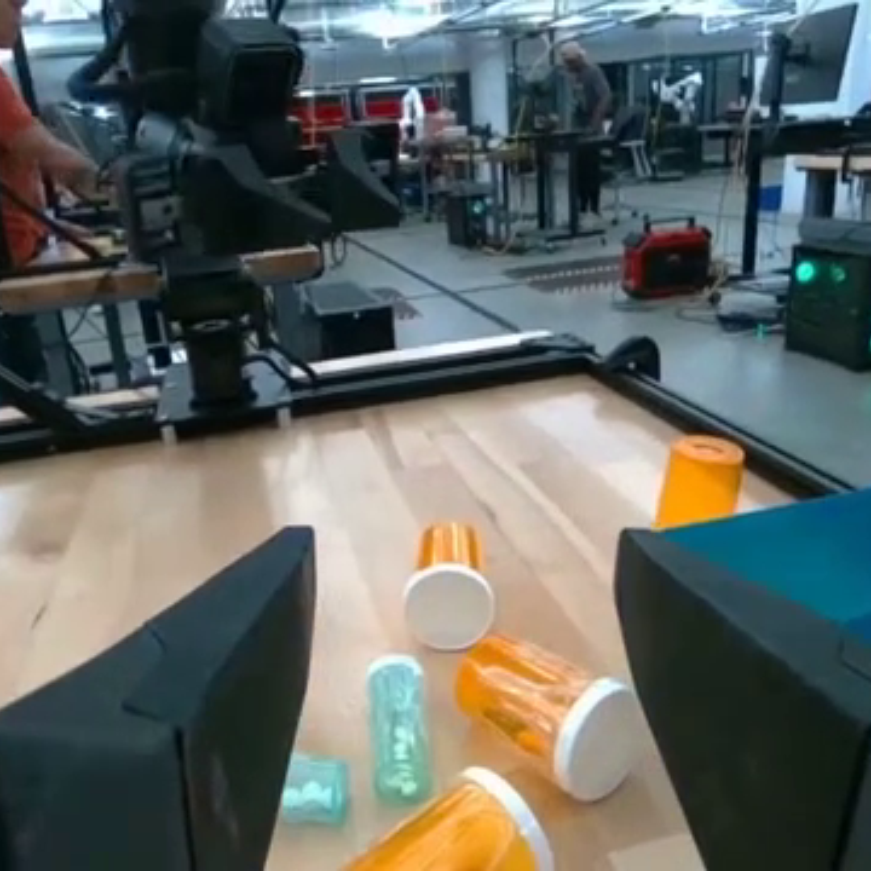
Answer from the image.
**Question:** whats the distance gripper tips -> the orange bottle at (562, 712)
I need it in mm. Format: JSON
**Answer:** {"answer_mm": 212}

